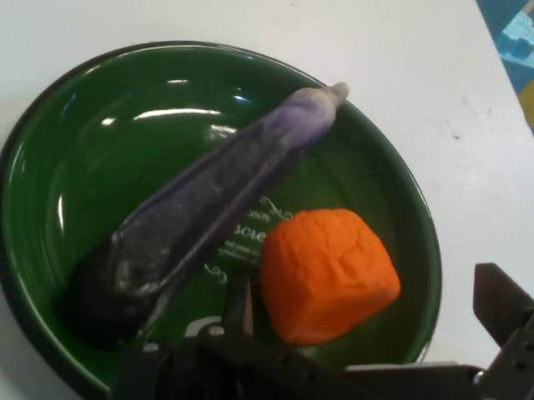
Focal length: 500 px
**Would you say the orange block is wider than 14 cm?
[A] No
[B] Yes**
[A] No

